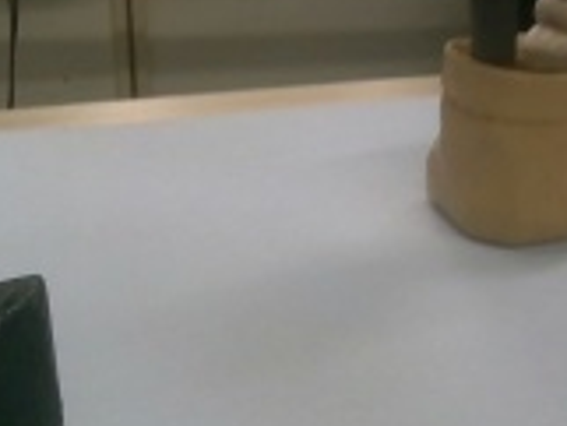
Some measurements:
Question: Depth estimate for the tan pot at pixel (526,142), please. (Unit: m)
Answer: 0.305 metres

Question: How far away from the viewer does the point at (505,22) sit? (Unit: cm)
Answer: 29.7 centimetres

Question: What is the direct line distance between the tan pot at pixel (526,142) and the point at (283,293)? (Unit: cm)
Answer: 11.5 centimetres

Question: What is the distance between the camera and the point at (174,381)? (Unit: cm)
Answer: 24.5 centimetres

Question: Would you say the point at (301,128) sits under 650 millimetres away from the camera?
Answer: yep

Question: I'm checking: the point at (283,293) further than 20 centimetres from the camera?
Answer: yep

